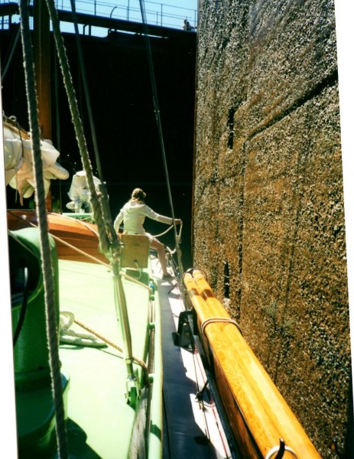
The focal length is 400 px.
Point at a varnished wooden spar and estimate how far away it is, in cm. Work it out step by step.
Location: (245, 382)
Edge pixels: (186, 273), (286, 457)
Size in the image = √((286 − 186)² + (457 − 273)²) = 209 px
Actual size ≈ 113.4 cm
Distance from the camera = focal length × actual size ÷ size in the image = 400 × 113.4 ÷ 209 = 217.0 cm
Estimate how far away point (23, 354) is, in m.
1.72
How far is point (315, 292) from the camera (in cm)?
200.2
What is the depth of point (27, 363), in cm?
172.5
